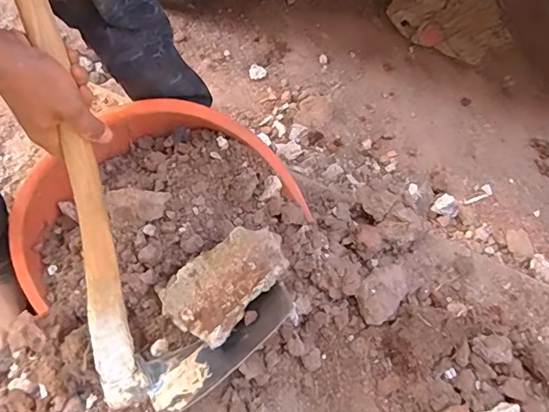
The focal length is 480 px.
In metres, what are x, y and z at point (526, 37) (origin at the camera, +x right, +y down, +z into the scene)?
(0.622, -0.416, 1.168)

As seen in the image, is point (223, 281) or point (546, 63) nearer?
point (223, 281)

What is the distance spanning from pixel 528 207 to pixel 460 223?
17.1 cm

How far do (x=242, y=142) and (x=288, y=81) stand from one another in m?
0.378

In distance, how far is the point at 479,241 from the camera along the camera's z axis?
3.284 ft

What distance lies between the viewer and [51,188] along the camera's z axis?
2.550 ft

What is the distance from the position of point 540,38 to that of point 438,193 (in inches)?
20.04

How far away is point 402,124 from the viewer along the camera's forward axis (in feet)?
3.600

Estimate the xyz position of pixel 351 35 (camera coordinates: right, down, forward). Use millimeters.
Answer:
(193, -426, 1185)

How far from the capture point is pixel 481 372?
2.491ft

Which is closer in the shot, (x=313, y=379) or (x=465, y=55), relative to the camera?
(x=313, y=379)

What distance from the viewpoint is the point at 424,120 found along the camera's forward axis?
43.20 inches

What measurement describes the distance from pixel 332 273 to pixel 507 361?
31.8 cm

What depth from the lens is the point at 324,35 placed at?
3.923 feet

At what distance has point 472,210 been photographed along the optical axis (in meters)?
1.027

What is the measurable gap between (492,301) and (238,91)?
705mm

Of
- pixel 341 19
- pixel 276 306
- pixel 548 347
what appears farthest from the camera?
pixel 341 19

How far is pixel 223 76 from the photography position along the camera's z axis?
1.131 metres

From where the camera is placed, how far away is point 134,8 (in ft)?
2.141

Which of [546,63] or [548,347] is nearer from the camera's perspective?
[548,347]

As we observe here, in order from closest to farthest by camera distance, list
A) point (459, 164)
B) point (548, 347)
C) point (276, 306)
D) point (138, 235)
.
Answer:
point (276, 306)
point (138, 235)
point (548, 347)
point (459, 164)

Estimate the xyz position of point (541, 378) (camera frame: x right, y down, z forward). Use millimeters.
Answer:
(436, 282, 775)

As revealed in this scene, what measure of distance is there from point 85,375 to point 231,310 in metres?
0.225
